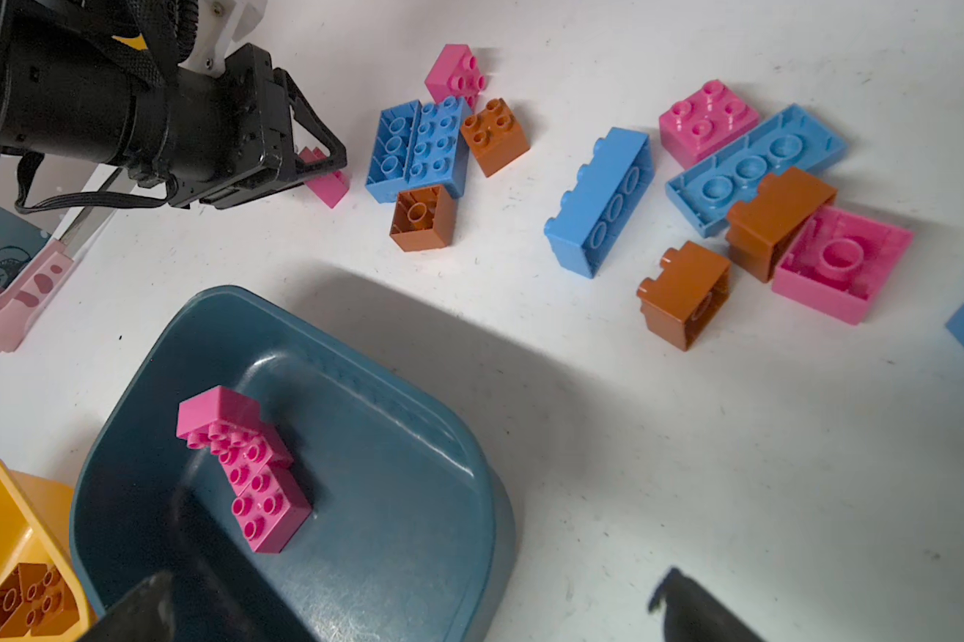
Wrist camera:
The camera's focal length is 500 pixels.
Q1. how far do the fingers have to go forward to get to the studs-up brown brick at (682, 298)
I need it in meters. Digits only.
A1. 0.121

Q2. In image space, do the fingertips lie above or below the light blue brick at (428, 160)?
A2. below

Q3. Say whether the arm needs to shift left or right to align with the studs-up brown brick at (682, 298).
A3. right

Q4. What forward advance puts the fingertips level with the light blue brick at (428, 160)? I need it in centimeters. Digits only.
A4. 27.0

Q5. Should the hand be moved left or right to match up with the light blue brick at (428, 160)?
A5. right

